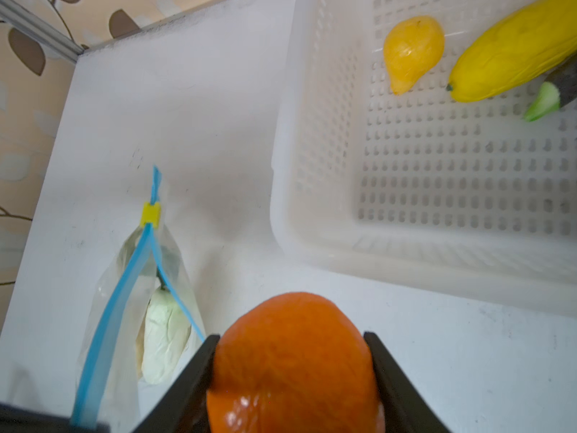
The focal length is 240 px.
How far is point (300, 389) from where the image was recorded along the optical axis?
0.066 m

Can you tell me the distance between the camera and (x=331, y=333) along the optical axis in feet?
0.250

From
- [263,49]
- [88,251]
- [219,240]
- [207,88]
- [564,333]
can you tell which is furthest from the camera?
[88,251]

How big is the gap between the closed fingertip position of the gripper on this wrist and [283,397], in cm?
3.0

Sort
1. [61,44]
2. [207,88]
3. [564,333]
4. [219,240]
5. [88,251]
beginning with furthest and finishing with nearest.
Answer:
[61,44]
[88,251]
[207,88]
[219,240]
[564,333]

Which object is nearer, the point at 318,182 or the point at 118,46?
the point at 318,182

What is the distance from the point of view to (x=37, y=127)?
1.927 ft

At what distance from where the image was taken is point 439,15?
230 mm

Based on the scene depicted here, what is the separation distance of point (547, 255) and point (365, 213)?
0.459 ft

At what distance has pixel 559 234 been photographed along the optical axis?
18.4 centimetres

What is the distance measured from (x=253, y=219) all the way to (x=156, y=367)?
0.179m

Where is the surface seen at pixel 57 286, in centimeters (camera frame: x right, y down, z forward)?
(-42.3, 12.0, 45.3)

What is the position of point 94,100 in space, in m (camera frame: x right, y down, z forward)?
(-0.418, -0.234, 0.520)

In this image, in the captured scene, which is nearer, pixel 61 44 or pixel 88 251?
pixel 88 251

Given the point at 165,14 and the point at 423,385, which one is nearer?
the point at 423,385

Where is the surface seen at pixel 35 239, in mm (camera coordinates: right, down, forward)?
(-530, 44, 516)

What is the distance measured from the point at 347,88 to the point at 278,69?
128mm

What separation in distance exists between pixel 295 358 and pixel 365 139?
0.238 metres

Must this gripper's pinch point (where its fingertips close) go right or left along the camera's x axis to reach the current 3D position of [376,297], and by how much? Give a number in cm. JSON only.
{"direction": "right", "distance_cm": 8.4}

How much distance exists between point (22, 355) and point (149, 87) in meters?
0.519

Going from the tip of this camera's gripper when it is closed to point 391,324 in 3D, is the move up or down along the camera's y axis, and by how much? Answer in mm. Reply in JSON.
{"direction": "down", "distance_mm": 45}

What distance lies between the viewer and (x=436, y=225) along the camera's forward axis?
0.725 feet

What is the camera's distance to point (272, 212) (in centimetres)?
17.3

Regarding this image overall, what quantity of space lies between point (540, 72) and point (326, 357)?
0.888 feet

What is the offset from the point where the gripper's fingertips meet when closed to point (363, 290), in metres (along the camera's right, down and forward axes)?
(0.074, 0.020, 0.142)

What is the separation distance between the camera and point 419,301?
0.218 metres

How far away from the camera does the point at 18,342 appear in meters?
0.472
